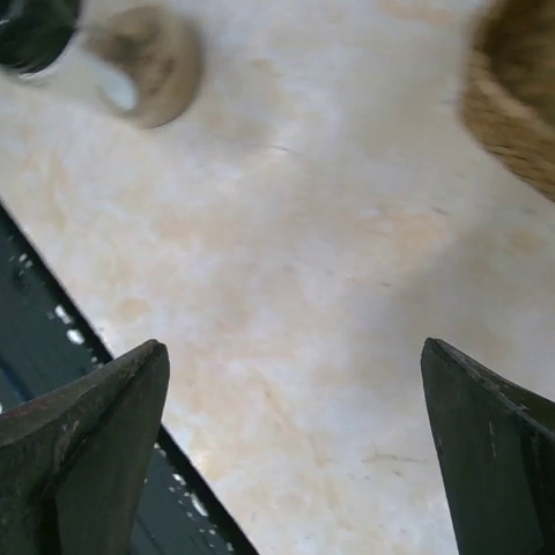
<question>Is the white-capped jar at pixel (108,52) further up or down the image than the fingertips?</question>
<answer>The white-capped jar at pixel (108,52) is further up in the image.</answer>
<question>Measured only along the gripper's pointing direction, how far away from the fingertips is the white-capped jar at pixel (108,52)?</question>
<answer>Close to 14.8 cm.</answer>
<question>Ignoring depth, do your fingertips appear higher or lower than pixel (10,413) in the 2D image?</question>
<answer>The fingertips are higher in the 2D image.</answer>
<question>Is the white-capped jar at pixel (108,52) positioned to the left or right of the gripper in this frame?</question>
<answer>Left, judging by the image.</answer>
